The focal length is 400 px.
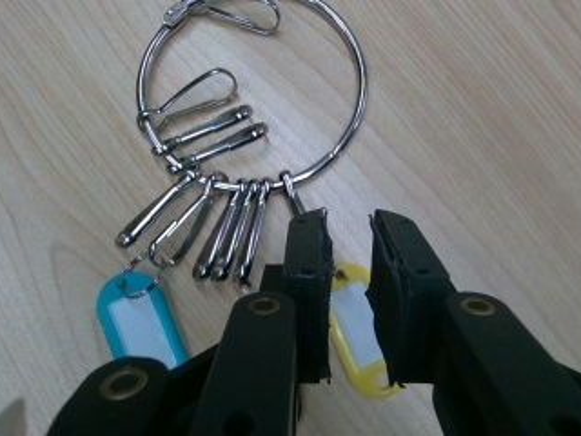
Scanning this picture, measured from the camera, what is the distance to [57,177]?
0.147 metres

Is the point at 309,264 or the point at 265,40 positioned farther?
the point at 265,40

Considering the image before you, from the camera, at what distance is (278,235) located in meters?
0.144

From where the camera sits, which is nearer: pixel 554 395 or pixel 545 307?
pixel 554 395

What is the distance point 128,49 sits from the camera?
0.511ft

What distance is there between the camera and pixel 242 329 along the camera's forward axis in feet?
0.218

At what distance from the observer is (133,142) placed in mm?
149

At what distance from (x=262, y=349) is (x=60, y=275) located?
0.358 feet

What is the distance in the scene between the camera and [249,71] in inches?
6.09

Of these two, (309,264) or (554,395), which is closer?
(554,395)

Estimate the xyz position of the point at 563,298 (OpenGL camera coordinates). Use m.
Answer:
(0.102, -0.030, -0.141)

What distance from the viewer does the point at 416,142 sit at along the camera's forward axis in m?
0.150

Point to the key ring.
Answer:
(251,95)

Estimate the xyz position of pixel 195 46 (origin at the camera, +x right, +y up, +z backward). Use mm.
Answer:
(-37, 67, -156)

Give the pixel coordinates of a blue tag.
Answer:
(138, 320)

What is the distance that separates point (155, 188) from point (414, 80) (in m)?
0.108

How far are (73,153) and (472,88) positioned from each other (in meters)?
0.156

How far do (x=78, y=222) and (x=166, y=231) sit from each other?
0.102 feet

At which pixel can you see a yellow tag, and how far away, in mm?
[353, 327], 136 mm

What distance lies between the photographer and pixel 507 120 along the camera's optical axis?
15.2 cm
